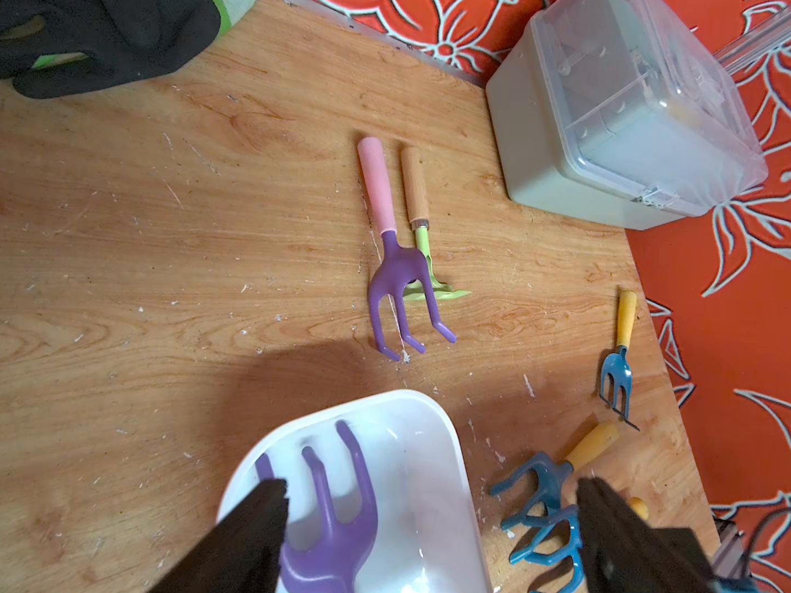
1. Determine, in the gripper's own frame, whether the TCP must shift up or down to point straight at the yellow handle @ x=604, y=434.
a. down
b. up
a. down
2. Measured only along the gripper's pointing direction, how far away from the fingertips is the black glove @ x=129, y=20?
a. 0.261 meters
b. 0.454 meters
a. 0.261 meters
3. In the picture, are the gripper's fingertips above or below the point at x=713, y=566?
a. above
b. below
a. above
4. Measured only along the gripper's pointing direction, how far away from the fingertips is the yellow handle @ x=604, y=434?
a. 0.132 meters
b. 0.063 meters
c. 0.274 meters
c. 0.274 meters
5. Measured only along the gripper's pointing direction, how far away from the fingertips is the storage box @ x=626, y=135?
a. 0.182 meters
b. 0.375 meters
b. 0.375 meters
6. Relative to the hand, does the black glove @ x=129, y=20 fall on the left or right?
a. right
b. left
b. left
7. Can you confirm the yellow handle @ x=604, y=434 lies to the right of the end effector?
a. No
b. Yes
b. Yes
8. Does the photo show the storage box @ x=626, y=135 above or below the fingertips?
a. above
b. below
a. above
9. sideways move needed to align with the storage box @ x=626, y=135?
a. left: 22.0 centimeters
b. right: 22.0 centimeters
b. right: 22.0 centimeters
